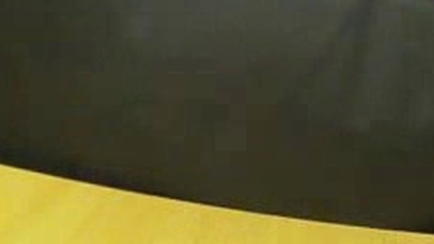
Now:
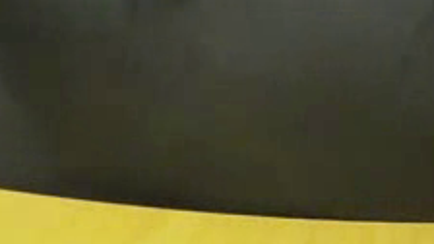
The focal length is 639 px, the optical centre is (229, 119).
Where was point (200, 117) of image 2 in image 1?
[110, 94]
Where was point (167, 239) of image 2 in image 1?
[62, 211]
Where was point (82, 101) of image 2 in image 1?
out of view
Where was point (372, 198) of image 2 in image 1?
[268, 191]
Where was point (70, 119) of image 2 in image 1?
out of view
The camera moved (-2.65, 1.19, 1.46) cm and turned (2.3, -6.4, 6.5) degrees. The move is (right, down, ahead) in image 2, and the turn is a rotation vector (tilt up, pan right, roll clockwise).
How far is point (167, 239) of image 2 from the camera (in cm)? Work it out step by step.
Same point in image 1: (62, 211)
Lens distortion: too large to triangulate
Depth ≈ 70.4 cm
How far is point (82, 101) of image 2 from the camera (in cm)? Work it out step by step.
Same point in image 1: out of view, so can't triangulate
Depth ≈ 83.3 cm
